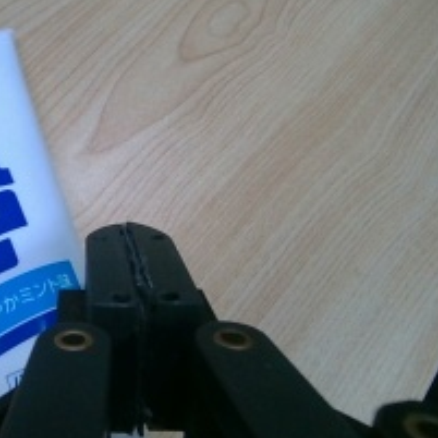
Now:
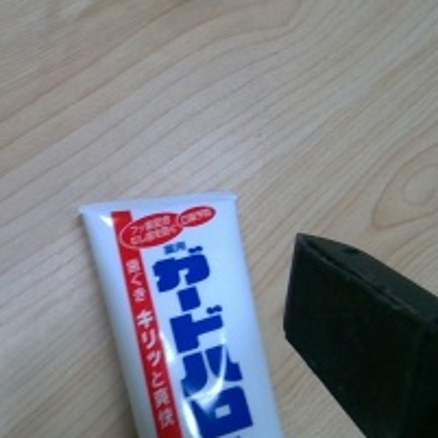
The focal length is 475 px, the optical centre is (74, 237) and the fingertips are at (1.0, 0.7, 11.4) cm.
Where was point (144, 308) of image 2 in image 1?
out of view
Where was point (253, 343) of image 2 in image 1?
[31, 149]
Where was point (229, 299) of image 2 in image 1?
[0, 113]
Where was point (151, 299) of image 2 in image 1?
out of view
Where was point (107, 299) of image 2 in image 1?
out of view
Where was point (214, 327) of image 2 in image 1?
out of view
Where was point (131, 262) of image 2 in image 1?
out of view
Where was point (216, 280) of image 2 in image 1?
out of view
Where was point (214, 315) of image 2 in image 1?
out of view
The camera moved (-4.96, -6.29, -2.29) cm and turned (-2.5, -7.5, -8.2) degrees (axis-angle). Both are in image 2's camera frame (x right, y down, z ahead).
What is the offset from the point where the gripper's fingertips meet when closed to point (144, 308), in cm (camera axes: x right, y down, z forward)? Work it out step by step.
Match in image 1: out of view, so can't triangulate
Estimated depth ~ 15.5 cm
Right of the camera = (x - centre x) * depth / focal length = (144 - 74) * 15.5 / 475 = 2.3 cm
Down from the camera = (y - centre y) * depth / focal length = (308 - 237) * 15.5 / 475 = 2.3 cm
From the fingertips = (right, down, depth) - fingertips = (2.3, 2.3, 15.5) - (1.0, 0.7, 11.4) = (1.3, 1.6, 4.1) cm
Between the fingers? no
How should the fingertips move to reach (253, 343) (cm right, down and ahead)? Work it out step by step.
Match in image 1: (31, 149)
Lens distortion: small
With the camera's turn undone = (31, 149) rotated by (2.5, 7.5, 8.2) degrees = (108, 127)
Disparity in y = 127 - 343 = -216 px
Pixels from centre = 127 - 237 = -110 px
Depth = (focal length * move down - pixels from centre * move ahead) / disparity = (475 * (-6.29) - (-110) * (-2.29)) / (-216) = (-2987.75 - 251.9) / (-216) = -3239.65 / (-216) = 15.0 cm
Right of the camera = (x - centre x) * depth / focal length = (253 - 74) * 15.0 / 475 = 5.7 cm
Down from the camera = (y - centre y) * depth / focal length = (343 - 237) * 15.0 / 475 = 3.3 cm
From the fingertips = (right, down, depth) - fingertips = (5.7, 3.3, 15.0) - (1.0, 0.7, 11.4) = (4.7, 2.6, 3.6) cm
Between the fingers? no
